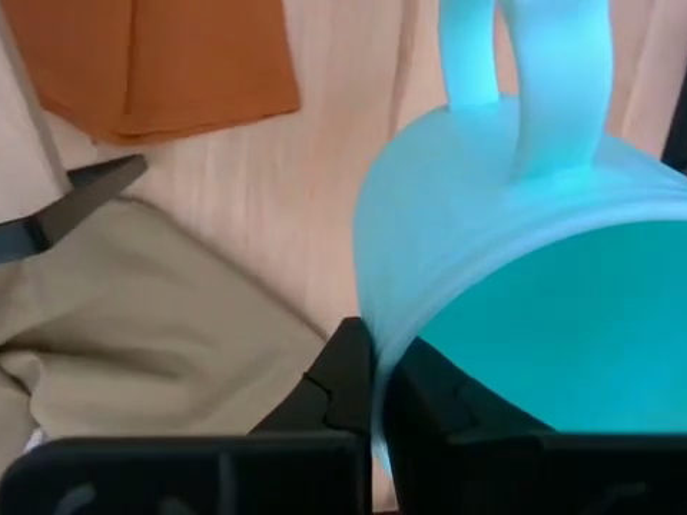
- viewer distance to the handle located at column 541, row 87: 0.08 m
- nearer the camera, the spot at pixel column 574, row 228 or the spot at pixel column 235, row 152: The spot at pixel column 574, row 228
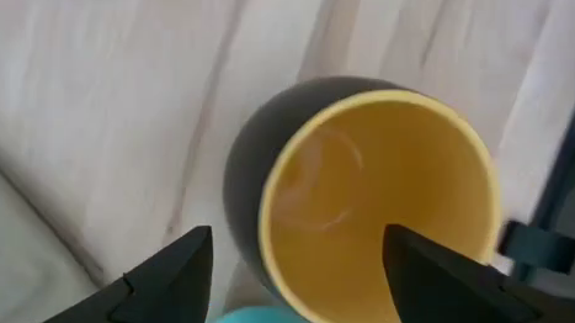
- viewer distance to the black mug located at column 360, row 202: 0.24 m
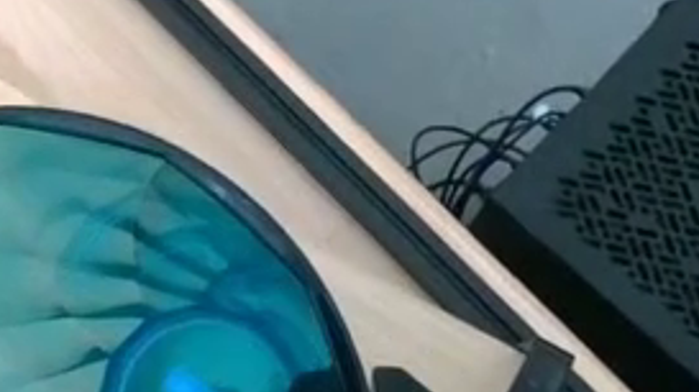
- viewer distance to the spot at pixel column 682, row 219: 0.69 m
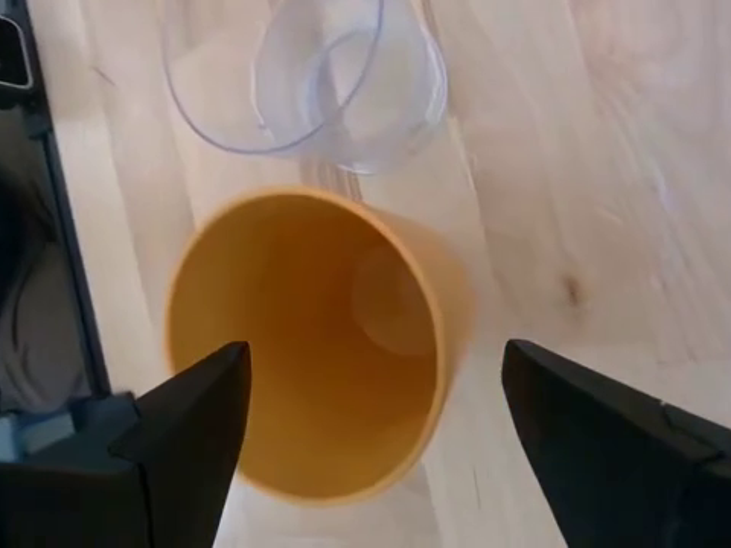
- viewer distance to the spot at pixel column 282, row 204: 0.12 m
